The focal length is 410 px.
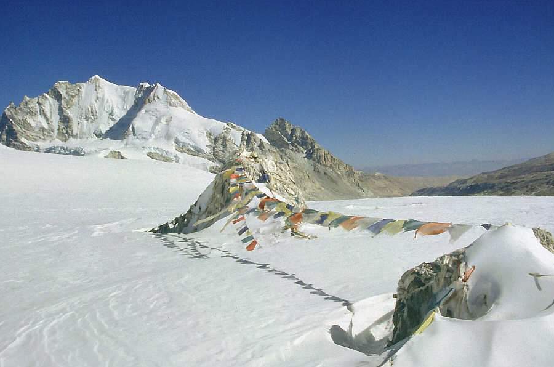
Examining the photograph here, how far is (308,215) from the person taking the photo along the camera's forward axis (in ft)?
17.5

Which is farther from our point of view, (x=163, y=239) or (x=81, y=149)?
(x=81, y=149)

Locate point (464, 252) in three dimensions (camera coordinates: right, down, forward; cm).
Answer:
(99, 36, 214)

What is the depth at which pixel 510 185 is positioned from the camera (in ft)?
160

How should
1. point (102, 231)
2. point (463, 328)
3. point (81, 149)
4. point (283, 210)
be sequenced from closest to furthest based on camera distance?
point (463, 328)
point (283, 210)
point (102, 231)
point (81, 149)

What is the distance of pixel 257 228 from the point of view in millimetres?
5654

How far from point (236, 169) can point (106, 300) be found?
155 inches

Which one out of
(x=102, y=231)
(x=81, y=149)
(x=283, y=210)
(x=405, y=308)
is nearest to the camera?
(x=405, y=308)

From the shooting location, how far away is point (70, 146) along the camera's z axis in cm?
8081

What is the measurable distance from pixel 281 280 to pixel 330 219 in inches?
52.9

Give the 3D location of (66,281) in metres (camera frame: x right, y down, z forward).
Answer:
(-2.08, 0.97, 4.13)

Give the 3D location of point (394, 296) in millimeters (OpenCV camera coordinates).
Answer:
(696, 671, 2429)

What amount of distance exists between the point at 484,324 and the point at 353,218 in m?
2.85

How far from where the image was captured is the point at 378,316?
8.80 ft

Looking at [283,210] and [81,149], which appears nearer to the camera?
[283,210]

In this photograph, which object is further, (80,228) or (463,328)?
(80,228)

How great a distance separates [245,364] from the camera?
2139 mm

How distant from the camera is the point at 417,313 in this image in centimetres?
215

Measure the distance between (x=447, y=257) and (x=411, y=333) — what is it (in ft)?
1.59

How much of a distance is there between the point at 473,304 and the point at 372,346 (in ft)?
2.30

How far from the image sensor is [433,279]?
7.16ft

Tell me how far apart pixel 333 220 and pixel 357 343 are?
94.8 inches

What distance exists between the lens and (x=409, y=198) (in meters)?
12.3
